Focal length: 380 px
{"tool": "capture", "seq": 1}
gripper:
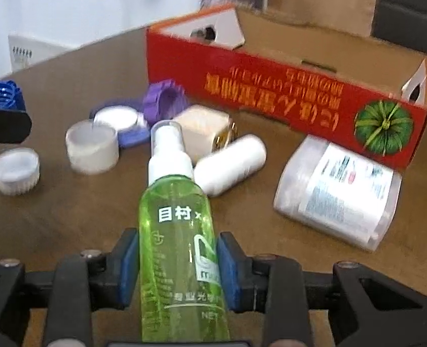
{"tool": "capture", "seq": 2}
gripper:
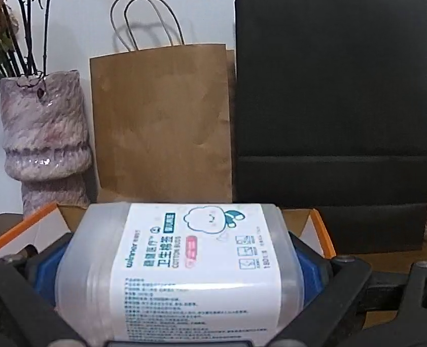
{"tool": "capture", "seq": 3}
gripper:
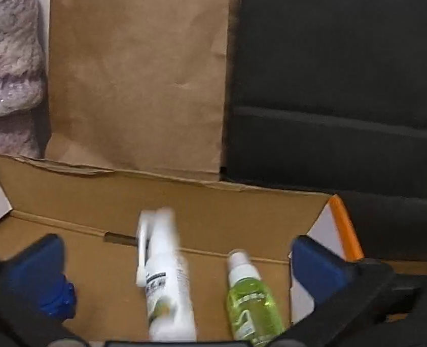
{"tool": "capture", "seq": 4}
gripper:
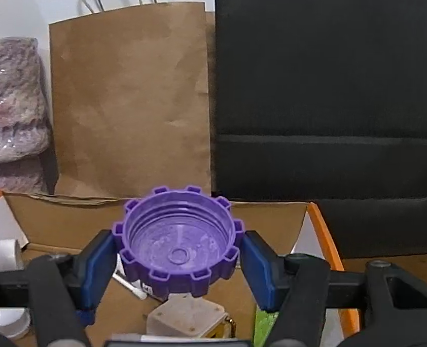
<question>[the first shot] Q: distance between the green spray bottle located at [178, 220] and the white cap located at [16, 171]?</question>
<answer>They're about 200 millimetres apart.</answer>
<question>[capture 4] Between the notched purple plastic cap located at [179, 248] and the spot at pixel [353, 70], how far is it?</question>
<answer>About 270 millimetres apart.</answer>
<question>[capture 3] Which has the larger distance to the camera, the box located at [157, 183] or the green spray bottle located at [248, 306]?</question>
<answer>The box is deeper.</answer>
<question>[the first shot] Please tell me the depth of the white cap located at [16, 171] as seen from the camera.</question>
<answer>About 273 millimetres from the camera.</answer>
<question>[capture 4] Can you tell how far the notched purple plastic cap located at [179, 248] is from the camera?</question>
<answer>The notched purple plastic cap located at [179, 248] sits about 150 millimetres away.</answer>
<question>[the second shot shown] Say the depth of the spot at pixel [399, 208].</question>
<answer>About 444 millimetres from the camera.</answer>
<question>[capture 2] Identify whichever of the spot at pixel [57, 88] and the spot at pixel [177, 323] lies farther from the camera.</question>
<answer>The spot at pixel [57, 88] sits farther back.</answer>
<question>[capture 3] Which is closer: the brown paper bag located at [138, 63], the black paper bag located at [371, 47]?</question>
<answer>Looks like the black paper bag.</answer>
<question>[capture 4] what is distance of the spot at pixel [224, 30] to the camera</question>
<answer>340 millimetres or so.</answer>
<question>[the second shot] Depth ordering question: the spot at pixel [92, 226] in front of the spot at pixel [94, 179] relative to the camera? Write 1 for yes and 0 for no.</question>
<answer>1</answer>
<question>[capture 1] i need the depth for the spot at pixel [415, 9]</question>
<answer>Depth: 470 millimetres.</answer>
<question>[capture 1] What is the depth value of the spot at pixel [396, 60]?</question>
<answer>Maybe 496 millimetres.</answer>
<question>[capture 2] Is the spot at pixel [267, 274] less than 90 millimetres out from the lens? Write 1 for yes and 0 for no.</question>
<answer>0</answer>
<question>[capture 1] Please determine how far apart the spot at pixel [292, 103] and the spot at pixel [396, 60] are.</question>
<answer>About 244 millimetres.</answer>
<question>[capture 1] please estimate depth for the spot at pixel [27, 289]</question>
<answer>84 millimetres from the camera.</answer>
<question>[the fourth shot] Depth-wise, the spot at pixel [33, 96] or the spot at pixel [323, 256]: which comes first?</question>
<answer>That's the spot at pixel [323, 256].</answer>
